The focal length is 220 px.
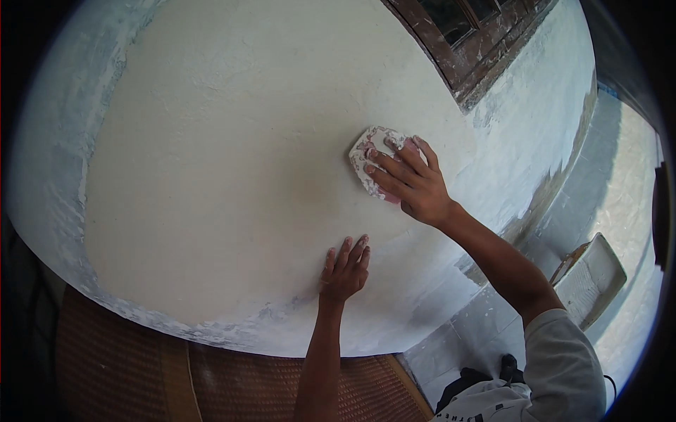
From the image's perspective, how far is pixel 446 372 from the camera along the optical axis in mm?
947

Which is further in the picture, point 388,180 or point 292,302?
point 292,302

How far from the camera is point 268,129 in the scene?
251 mm

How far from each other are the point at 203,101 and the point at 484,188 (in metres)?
0.619

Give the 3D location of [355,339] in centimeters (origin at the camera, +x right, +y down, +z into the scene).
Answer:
(7.3, 49.9, 77.0)

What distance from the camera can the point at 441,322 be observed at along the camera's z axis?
1.115 meters

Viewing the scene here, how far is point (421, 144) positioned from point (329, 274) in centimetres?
29.9

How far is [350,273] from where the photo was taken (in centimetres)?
42.7

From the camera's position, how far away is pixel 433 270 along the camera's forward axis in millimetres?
632

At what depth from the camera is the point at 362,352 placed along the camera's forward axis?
0.940 meters

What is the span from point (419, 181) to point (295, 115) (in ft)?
0.610

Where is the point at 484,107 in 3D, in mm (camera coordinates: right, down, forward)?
(295, -220, 319)

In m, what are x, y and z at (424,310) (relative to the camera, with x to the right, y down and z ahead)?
(0.378, 0.415, 0.828)

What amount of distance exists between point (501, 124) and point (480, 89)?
10.9 centimetres

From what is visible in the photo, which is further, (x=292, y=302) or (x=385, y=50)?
(x=292, y=302)

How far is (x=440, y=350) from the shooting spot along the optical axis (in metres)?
1.061

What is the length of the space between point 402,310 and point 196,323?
69.6cm

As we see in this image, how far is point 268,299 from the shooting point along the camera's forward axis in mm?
448

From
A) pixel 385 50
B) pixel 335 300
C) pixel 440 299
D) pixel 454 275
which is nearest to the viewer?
pixel 385 50

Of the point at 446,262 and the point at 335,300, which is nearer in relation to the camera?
the point at 335,300

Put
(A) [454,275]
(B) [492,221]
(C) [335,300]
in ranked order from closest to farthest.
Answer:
(C) [335,300], (B) [492,221], (A) [454,275]

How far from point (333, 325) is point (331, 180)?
0.959ft

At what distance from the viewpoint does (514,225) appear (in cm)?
71.4
